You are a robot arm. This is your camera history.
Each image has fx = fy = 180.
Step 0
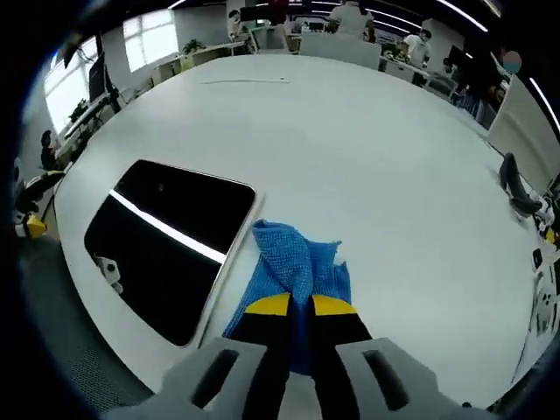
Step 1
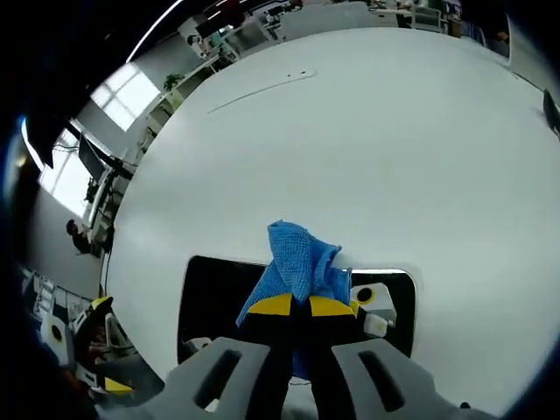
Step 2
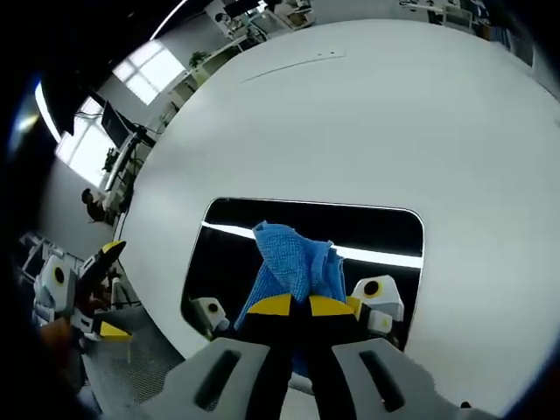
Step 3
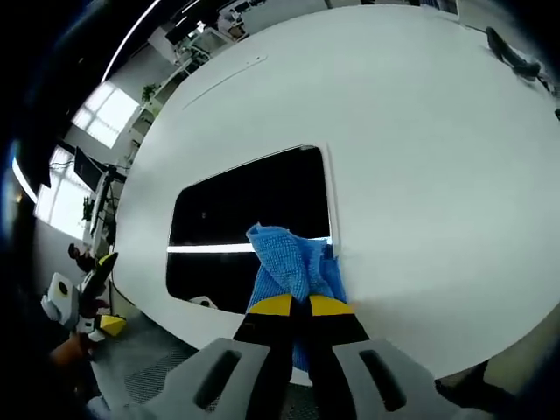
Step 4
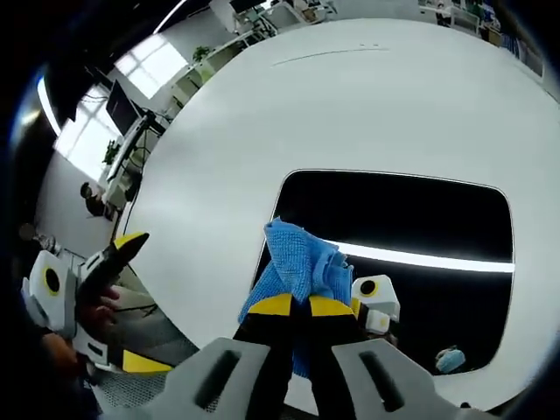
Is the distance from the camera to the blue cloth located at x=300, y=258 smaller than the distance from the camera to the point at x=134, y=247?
yep

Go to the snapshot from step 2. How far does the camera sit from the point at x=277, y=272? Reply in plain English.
Around 110 mm.

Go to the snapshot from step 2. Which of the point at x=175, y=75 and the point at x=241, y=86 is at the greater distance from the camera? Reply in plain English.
My answer is the point at x=175, y=75.

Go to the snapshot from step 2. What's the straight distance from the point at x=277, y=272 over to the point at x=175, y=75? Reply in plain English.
5244 mm or so.

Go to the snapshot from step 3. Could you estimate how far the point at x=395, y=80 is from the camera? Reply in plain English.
162 mm.

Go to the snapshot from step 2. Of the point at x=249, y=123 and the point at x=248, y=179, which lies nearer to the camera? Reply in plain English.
Closer: the point at x=248, y=179

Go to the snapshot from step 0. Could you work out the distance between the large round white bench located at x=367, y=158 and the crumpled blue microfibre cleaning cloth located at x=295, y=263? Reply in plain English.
Best guess: 174 mm.

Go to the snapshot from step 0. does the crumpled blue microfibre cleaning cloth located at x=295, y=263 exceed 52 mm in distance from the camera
yep

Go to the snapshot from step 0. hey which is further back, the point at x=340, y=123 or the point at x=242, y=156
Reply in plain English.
The point at x=340, y=123 is further.

